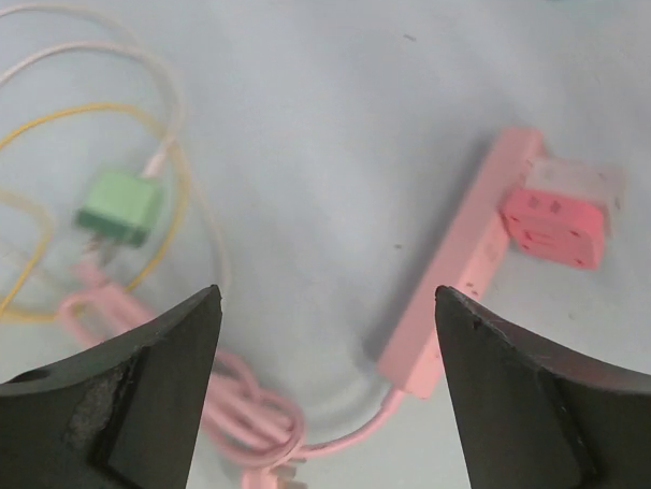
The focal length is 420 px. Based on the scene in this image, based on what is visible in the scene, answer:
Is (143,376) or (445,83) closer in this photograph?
(143,376)

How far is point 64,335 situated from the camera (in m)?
0.28

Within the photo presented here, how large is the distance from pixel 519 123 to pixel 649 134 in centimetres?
11.3

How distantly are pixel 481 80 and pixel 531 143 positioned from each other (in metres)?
0.08

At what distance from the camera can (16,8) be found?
0.31 m

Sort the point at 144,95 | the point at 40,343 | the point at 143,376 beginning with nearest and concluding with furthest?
the point at 143,376, the point at 40,343, the point at 144,95

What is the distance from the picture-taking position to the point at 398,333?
268 mm

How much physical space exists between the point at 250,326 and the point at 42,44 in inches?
10.04

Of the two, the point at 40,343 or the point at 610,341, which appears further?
the point at 610,341

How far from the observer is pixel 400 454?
0.29 metres

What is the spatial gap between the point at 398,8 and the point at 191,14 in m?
0.16

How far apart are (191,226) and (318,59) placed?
0.16 meters

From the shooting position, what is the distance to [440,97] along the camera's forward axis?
327 millimetres

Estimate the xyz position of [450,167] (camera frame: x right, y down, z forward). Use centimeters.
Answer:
(9.6, -6.0, 32.1)

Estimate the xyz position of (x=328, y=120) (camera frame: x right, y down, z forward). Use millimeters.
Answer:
(2, -93, 318)

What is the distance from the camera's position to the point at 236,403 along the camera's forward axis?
261 millimetres

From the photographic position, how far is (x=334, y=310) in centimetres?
30.1

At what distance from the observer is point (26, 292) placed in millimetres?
284

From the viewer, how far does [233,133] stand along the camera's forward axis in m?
0.31

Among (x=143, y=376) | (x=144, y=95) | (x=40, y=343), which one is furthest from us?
(x=144, y=95)

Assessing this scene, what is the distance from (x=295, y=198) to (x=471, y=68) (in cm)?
17.7

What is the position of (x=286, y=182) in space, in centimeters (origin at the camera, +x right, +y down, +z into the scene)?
(-2.9, -4.6, 30.9)
